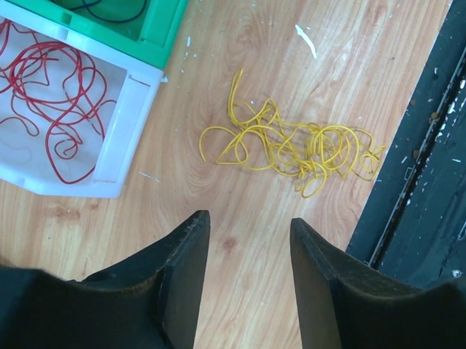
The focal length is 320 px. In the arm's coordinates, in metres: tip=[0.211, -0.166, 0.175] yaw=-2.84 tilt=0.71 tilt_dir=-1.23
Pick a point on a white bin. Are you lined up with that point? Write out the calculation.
White bin: at (8, 154)
Going straight down, the gripper lands at: (256, 171)
Error right in the picture ~ -0.197 m
Error up in the picture ~ 0.017 m
Picture right, in the arm's axes = (cos(yaw), sin(yaw)) = (cos(-2.84), sin(-2.84)) = (-0.955, -0.297)
Picture up, in the arm's axes = (-sin(yaw), cos(yaw)) = (0.297, -0.955)
Move = error right * picture right + error up * picture up = -0.197 * (-0.955, -0.297) + 0.017 * (0.297, -0.955) = (0.193, 0.042) m
Goal = tip + move = (0.211, -0.166) + (0.193, 0.042) = (0.404, -0.124) m
Distance to move = sqrt(0.193**2 + 0.042**2) = 0.198 m
Lined up (within 0.02 m)? 0.198 >= 0.02, so no
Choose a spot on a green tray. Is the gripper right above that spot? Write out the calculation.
Green tray: at (141, 37)
Going straight down, the gripper lands at: (256, 171)
Error right in the picture ~ -0.090 m
Error up in the picture ~ 0.110 m
Picture right, in the arm's axes = (cos(yaw), sin(yaw)) = (cos(-2.84), sin(-2.84)) = (-0.955, -0.297)
Picture up, in the arm's axes = (-sin(yaw), cos(yaw)) = (0.297, -0.955)
Move = error right * picture right + error up * picture up = -0.090 * (-0.955, -0.297) + 0.110 * (0.297, -0.955) = (0.119, -0.078) m
Goal = tip + move = (0.211, -0.166) + (0.119, -0.078) = (0.330, -0.244) m
Distance to move = sqrt(0.119**2 + (-0.078)**2) = 0.142 m
Lined up (within 0.02 m)? 0.142 >= 0.02, so no
